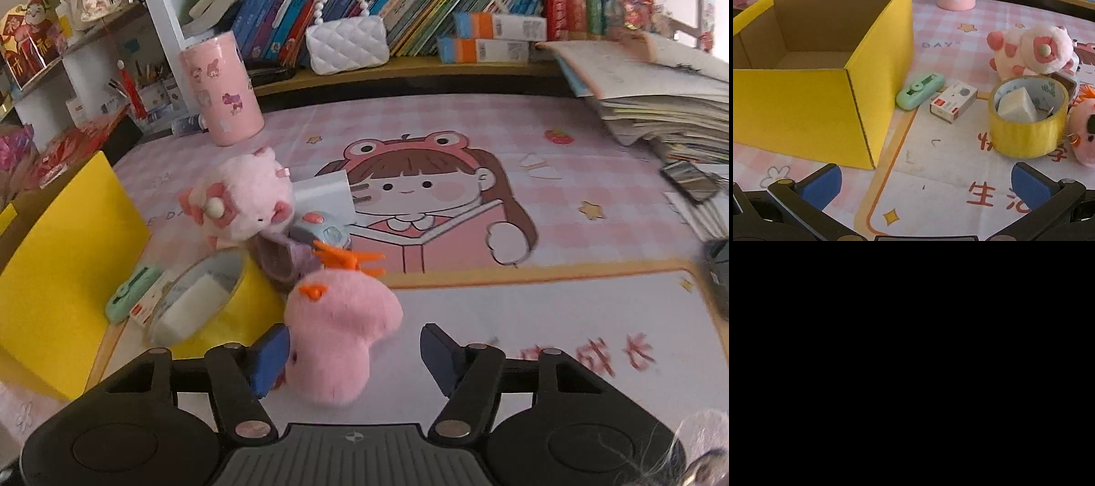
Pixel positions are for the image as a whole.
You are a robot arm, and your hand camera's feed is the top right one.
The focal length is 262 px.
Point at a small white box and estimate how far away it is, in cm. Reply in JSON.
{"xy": [954, 101], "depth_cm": 29.8}
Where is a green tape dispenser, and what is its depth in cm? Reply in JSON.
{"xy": [919, 91], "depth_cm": 31.1}
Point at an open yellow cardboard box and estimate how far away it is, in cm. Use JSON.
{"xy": [787, 98], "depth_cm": 19.3}
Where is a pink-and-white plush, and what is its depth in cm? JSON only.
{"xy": [1032, 51], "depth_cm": 26.8}
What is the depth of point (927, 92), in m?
0.315
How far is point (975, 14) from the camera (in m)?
0.521
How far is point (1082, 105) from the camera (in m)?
0.246
